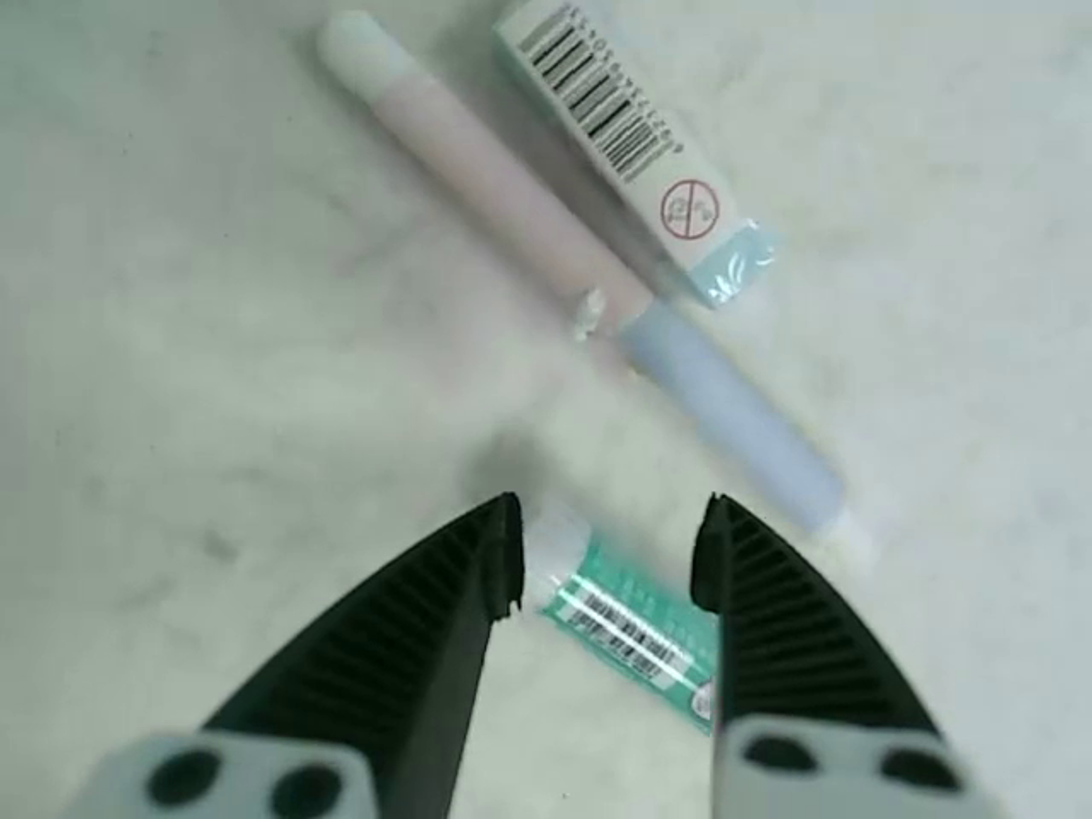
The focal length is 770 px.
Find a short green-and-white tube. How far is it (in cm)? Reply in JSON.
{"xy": [635, 633], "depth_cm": 14.7}
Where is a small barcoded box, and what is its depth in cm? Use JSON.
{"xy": [623, 139], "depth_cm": 13.0}
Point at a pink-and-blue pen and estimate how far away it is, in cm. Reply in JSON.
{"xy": [546, 239], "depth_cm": 13.9}
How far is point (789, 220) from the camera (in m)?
0.146
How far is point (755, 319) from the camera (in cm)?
15.0
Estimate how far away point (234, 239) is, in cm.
14.0
